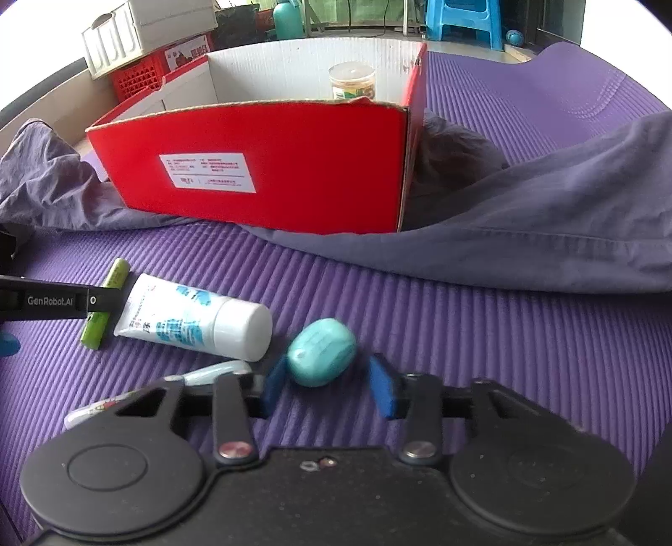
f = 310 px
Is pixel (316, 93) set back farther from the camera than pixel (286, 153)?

yes

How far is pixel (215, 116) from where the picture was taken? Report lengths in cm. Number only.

16.2

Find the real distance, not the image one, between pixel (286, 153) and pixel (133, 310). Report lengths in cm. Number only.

14.9

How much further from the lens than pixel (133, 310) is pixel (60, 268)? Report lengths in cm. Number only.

7.4

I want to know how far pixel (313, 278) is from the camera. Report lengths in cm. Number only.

21.7

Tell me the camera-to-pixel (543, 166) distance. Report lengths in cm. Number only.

19.5

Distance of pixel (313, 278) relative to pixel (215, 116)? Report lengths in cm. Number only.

12.7

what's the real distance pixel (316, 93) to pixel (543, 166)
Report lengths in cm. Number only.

27.3

